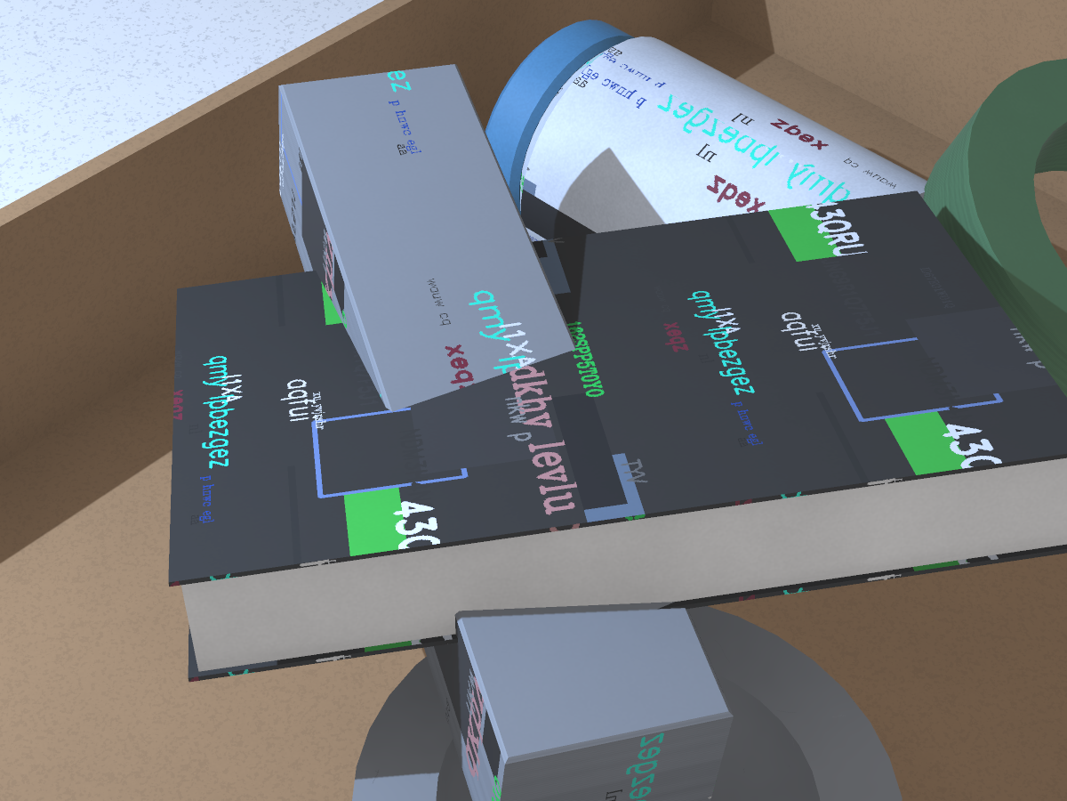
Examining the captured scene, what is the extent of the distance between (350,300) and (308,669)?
0.10m

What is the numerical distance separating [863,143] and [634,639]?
0.30 meters

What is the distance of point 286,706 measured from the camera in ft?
1.58

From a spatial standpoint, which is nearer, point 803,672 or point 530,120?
point 803,672

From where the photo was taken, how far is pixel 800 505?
1.290ft

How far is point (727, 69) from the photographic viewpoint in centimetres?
67.4

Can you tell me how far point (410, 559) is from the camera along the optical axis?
0.39 m

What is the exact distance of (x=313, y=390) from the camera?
438 millimetres

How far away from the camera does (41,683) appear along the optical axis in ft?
1.59

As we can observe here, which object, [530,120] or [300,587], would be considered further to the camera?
[530,120]

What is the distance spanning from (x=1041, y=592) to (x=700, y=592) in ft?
0.49

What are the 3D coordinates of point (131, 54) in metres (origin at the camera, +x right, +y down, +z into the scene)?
(-0.131, -0.112, 0.673)

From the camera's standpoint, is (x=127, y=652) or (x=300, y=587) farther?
(x=127, y=652)

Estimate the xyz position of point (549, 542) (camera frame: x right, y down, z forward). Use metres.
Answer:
(0.003, 0.027, 0.390)

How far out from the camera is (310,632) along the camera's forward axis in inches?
15.45

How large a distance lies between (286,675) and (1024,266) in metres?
0.20

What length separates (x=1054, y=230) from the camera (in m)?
0.62

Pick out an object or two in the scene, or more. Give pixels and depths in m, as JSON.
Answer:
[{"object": "box", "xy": [450, 323], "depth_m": 0.446}]
